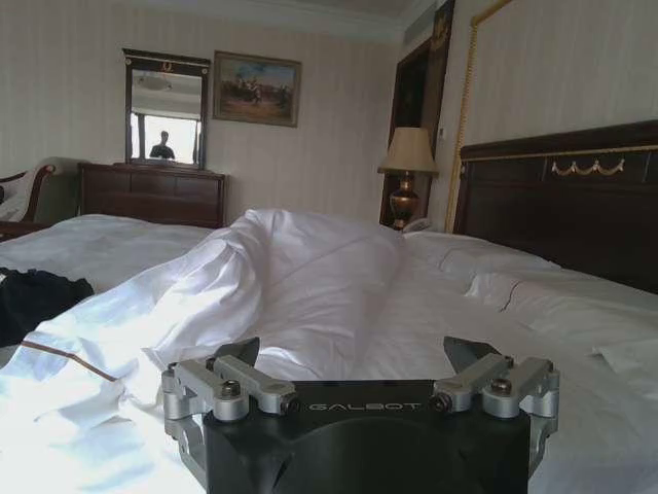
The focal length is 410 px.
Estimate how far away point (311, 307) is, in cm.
77.9
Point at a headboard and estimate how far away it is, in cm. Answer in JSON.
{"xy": [570, 198], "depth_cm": 161.0}
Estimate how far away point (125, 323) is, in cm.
46.0
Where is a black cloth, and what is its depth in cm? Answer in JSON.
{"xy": [35, 295], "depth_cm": 75.7}
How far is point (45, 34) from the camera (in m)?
3.477
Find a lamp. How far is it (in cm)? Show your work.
Location: (409, 154)
Opposite edges: (397, 127), (417, 206)
Apparent span = √((417 − 397)² + (206 − 127)²) = 81 px
Actual span ≈ 57.5 cm
Depth = focal length × actual span ÷ apparent span = 410 × 57.5 ÷ 81 = 291.0 cm
